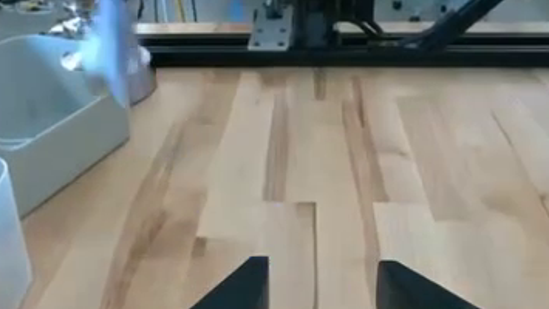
Find the depth of point (127, 181). I need it in centimeters. Number only.
42.9
Could you work out the distance between point (316, 183) and point (56, 251)? I need it in centimeters. Number only.
20.8
For this photo, is point (316, 183) or point (283, 132) closer to the camera?
point (316, 183)
